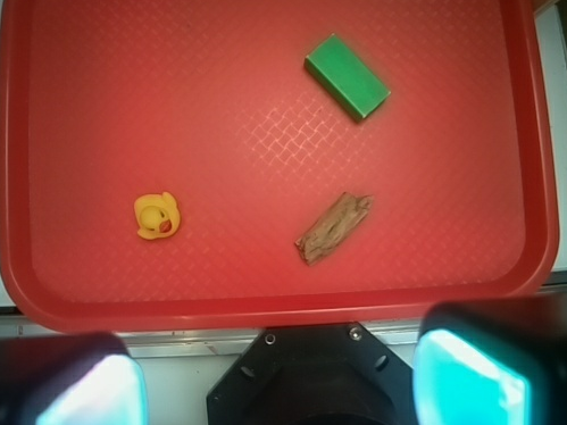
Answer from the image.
Measured point to point, the green block at 348,76 and the red tray at 221,111 are 0.10 metres apart.
To grasp the yellow duck at 157,215, the gripper must open about 0.03 metres.
